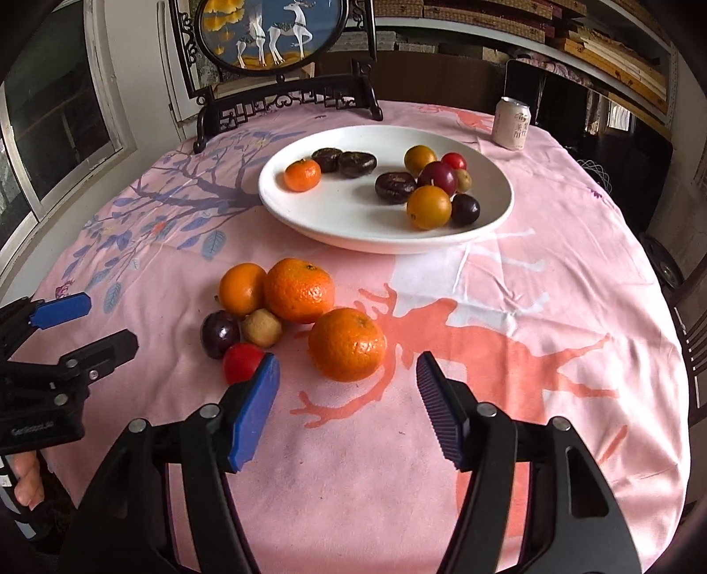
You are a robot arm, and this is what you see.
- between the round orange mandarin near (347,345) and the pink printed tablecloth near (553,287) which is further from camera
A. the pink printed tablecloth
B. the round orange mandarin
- A.
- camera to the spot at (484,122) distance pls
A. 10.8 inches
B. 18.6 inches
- B.
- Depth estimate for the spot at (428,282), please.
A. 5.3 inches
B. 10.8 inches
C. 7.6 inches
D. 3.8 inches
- C.
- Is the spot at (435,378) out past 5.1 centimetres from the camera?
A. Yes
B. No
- A.
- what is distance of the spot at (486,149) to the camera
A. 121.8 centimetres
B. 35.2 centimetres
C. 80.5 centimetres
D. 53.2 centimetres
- B.
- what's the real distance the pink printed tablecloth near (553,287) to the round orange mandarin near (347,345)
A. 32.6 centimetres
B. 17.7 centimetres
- B.
